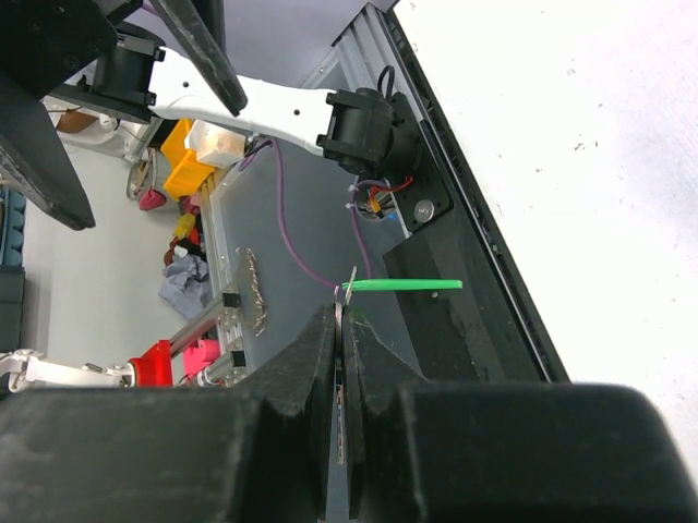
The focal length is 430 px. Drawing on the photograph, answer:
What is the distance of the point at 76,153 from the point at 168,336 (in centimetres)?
135.9

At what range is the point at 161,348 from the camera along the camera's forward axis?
0.98m

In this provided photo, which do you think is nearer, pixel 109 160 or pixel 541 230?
pixel 541 230

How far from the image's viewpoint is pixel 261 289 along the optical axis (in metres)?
0.79

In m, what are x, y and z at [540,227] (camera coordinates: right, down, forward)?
(0.200, -0.034, 0.442)

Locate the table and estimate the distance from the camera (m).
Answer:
(567,162), 0.431 m

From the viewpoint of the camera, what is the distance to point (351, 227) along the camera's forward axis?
0.65 m

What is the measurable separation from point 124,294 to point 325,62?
6.954ft

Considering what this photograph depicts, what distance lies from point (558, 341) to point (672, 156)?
7.53 inches

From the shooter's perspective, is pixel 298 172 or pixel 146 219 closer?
pixel 298 172

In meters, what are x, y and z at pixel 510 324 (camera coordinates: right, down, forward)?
(0.173, 0.068, 0.451)

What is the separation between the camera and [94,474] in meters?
0.03

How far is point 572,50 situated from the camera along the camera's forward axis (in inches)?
17.42

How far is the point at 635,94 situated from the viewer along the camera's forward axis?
1.294 feet

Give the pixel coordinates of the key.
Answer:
[350, 284]

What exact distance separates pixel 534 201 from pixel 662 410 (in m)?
0.22

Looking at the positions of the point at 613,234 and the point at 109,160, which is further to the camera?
the point at 109,160

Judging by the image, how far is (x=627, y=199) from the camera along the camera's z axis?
0.39 m

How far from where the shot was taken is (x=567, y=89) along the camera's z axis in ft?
1.45
